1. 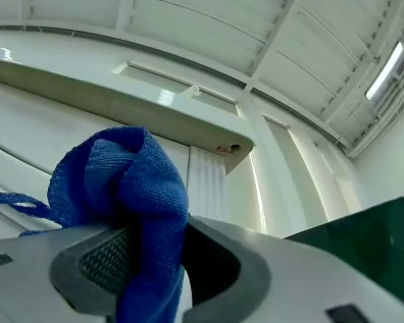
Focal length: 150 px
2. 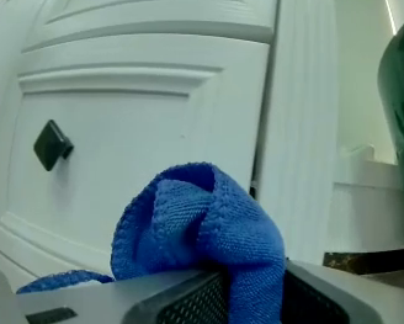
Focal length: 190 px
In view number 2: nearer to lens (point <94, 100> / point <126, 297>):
point <126, 297>
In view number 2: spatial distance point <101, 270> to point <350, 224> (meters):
0.70
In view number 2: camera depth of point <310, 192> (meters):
0.10
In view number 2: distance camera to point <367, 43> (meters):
0.70
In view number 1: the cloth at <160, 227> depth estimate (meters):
0.09
